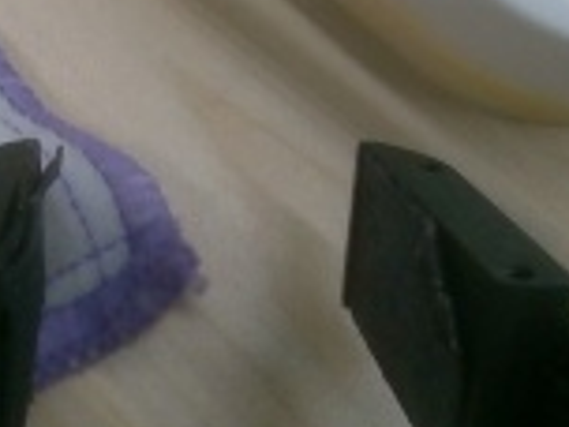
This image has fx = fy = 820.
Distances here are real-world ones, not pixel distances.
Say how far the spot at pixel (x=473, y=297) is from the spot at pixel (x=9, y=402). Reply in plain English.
Somewhere around 0.042 m.
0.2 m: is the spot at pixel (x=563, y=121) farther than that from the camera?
No.
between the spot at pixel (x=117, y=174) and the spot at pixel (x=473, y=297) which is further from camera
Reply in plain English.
That would be the spot at pixel (x=117, y=174).
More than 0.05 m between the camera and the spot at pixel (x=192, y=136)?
Yes.
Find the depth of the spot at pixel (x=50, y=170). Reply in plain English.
The camera is 0.092 m from the spot at pixel (x=50, y=170).
